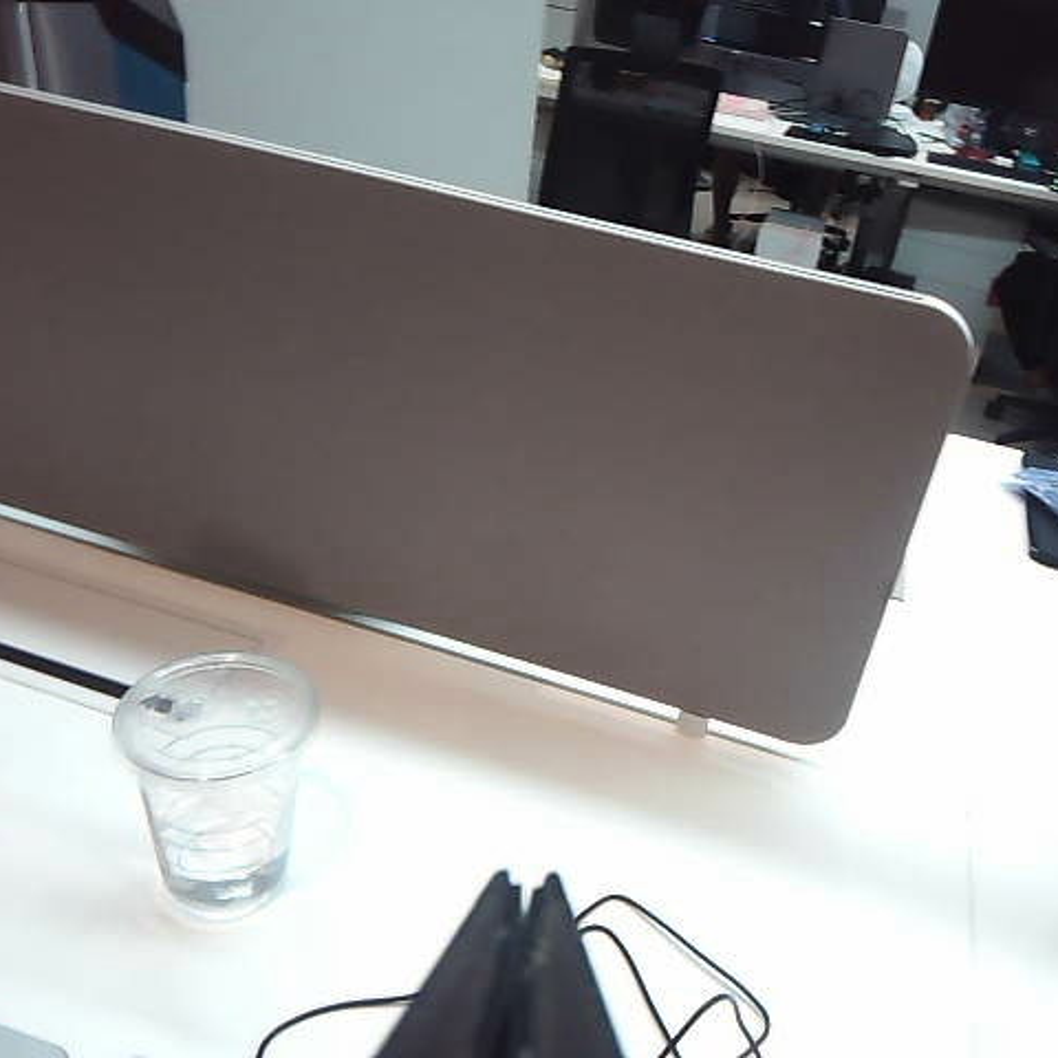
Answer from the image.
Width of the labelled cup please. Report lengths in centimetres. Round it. 8 centimeters
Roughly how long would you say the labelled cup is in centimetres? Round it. 13 centimeters
